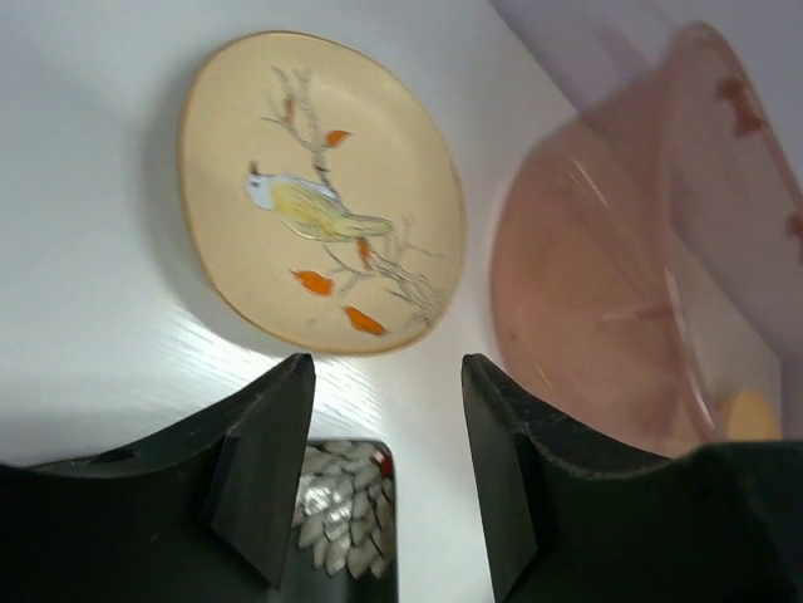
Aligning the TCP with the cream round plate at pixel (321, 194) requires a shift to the left.
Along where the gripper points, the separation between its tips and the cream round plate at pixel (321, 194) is 169 mm.
